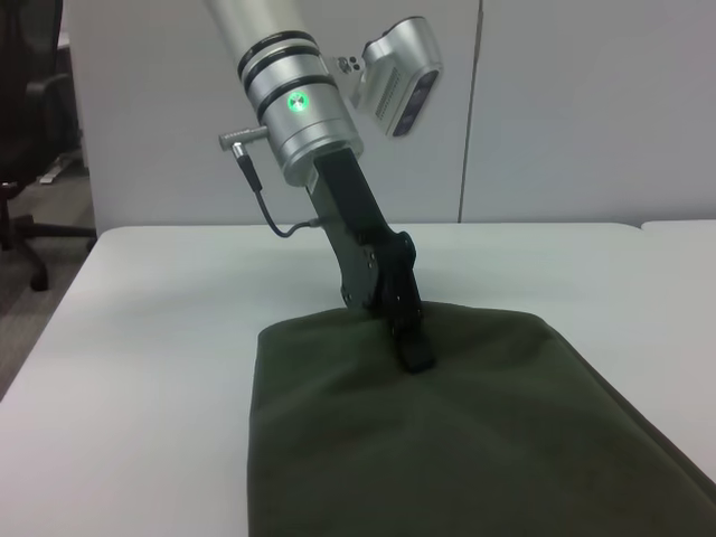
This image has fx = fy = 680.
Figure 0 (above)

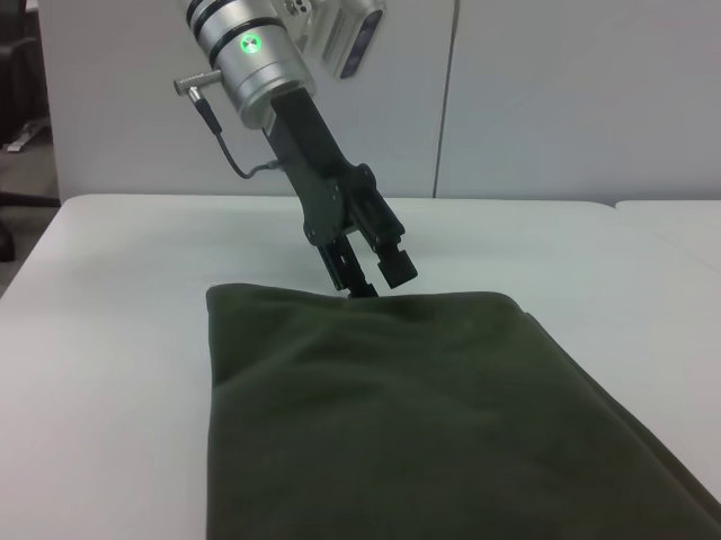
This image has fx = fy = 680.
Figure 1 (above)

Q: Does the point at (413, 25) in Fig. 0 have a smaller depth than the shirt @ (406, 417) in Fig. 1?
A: No
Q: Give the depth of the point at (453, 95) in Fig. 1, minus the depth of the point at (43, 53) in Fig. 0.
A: -145.9 cm
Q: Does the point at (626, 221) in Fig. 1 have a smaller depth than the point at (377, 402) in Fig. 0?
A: No
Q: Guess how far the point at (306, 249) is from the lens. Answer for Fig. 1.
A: 62.0 cm
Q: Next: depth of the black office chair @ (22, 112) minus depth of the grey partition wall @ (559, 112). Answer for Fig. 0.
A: 132.9 cm
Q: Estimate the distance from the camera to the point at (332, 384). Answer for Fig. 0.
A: 42.2 cm
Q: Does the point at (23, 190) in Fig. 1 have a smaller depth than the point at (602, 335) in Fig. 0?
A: No
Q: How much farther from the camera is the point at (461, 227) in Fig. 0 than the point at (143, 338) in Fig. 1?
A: 32.6 cm
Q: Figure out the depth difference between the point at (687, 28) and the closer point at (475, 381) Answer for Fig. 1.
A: 36.9 cm
